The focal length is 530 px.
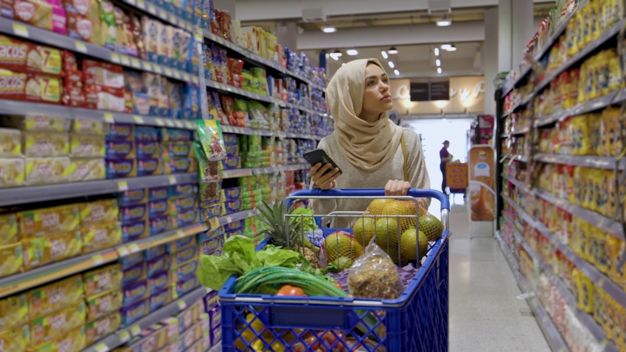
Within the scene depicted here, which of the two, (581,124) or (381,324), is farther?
(581,124)

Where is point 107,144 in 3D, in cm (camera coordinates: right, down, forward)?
(-98, -15, 254)

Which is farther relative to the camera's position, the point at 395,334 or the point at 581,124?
the point at 581,124

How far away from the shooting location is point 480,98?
1944 cm

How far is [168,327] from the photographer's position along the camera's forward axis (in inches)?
116

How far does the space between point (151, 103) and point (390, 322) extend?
7.17 feet

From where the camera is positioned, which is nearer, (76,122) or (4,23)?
(4,23)

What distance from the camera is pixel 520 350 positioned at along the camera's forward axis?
348 cm

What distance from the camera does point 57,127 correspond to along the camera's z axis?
7.33 ft

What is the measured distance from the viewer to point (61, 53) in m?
2.27

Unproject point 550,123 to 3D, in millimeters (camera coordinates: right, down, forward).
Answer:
(1722, -381, 3848)

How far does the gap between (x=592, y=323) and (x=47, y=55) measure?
2.69 meters

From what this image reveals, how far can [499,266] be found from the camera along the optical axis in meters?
5.95

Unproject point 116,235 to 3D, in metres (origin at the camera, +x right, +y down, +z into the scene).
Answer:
(-0.96, 0.29, 2.59)

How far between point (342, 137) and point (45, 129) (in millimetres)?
1252

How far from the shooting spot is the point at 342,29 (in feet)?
46.1

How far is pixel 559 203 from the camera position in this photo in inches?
119

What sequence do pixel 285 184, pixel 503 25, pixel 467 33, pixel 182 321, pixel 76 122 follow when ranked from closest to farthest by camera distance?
pixel 76 122, pixel 182 321, pixel 285 184, pixel 503 25, pixel 467 33

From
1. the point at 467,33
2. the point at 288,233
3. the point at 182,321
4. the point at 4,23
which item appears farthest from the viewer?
the point at 467,33

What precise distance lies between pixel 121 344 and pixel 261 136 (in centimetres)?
254

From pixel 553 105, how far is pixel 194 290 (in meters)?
2.61

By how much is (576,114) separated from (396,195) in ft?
4.98

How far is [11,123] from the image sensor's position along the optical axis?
2.12 metres
